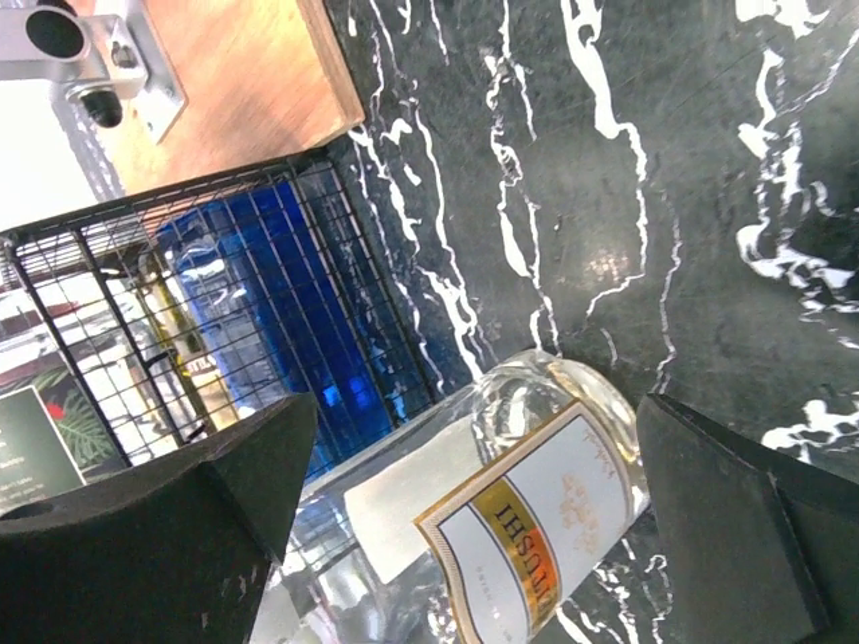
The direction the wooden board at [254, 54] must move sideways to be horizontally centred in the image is right.
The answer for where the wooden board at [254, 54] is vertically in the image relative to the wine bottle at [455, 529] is up.
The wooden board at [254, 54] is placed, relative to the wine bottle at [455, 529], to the left in this shot.
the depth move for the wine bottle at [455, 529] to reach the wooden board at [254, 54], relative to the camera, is farther
